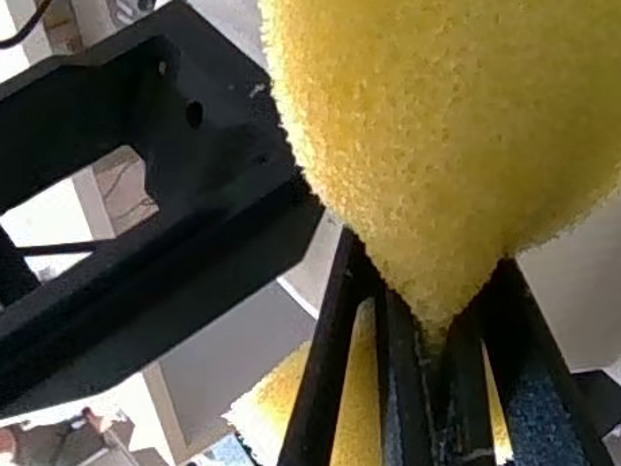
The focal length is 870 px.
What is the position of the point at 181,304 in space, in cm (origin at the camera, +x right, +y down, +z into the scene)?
(-3.4, 1.9, 23.1)

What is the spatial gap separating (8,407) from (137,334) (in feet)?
0.119

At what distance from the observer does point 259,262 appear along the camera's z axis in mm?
245

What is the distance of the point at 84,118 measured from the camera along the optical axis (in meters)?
0.280

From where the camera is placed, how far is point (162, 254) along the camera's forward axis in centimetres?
22.4

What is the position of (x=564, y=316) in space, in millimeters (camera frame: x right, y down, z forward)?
(120, 40, 406)

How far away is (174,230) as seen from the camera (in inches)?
8.86

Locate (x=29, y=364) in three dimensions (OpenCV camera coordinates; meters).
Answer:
(-0.067, 0.031, 0.208)

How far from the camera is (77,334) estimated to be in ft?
0.704

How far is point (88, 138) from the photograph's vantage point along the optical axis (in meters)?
0.284

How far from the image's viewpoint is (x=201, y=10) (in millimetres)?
287

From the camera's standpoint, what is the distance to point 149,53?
28.3 centimetres

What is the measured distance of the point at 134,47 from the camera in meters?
0.279
